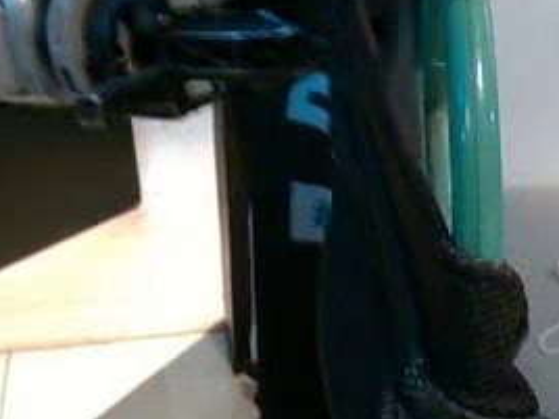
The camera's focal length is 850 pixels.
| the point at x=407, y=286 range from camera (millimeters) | 79 |
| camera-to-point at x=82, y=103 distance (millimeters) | 412 |
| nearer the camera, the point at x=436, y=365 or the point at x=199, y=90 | point at x=436, y=365 |
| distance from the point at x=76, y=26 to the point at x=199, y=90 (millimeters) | 66 |
